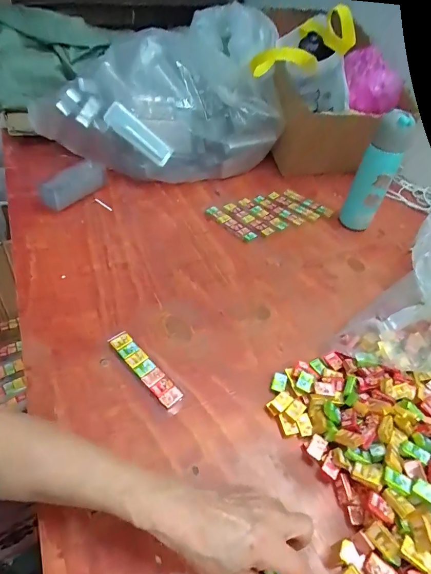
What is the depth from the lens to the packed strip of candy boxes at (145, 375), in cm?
43.2
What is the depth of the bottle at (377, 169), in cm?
64.9
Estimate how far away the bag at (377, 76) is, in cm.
81.6
